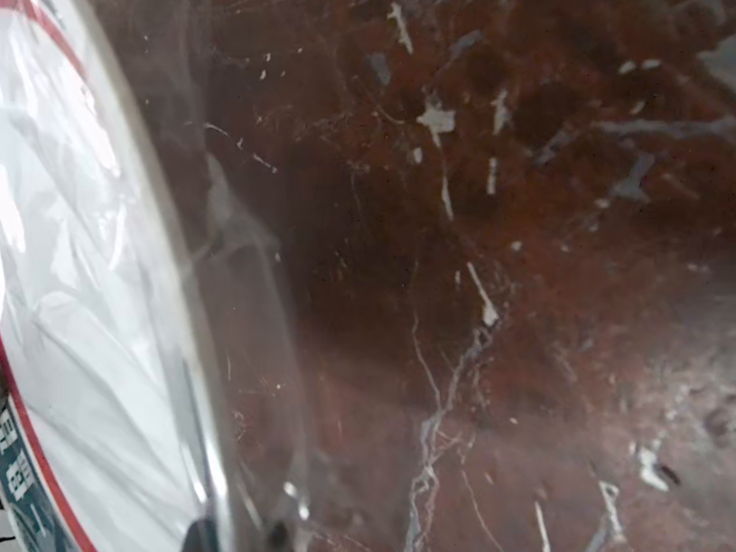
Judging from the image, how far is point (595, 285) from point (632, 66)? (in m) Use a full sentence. Going straight from point (595, 285) to point (632, 66) covers 0.041 m.
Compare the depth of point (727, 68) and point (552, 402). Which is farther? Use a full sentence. Of the pair point (727, 68) and point (552, 402), the one farther out is point (552, 402).
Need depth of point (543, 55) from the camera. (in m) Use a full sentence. Seen from the camera, point (543, 55) lies at a depth of 0.132 m.
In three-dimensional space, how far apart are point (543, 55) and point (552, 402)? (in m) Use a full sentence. The real-world distance between point (543, 55) and point (552, 402) is approximately 0.073 m.
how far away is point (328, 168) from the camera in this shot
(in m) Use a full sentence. Point (328, 168) lies at roughly 0.184 m from the camera.
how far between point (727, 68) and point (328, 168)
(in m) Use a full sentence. The 3D distance between point (727, 68) and point (328, 168) comes to 0.100 m.
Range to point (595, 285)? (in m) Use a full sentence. The camera's distance to point (595, 285) comes out to 0.140 m.
